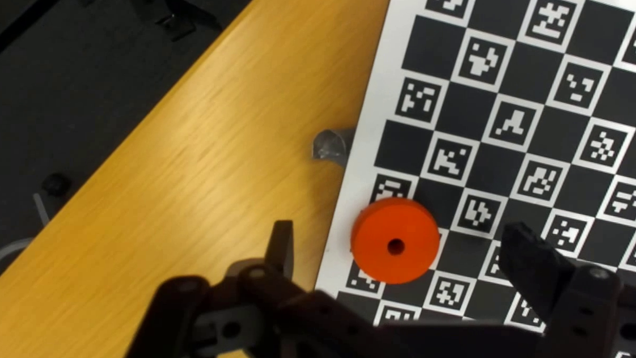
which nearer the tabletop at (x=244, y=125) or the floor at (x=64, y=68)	The tabletop
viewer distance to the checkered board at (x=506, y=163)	16.1 cm
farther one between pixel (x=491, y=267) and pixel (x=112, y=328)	Pixel (x=112, y=328)
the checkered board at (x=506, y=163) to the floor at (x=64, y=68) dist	145.4 cm
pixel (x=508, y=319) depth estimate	18.0 cm
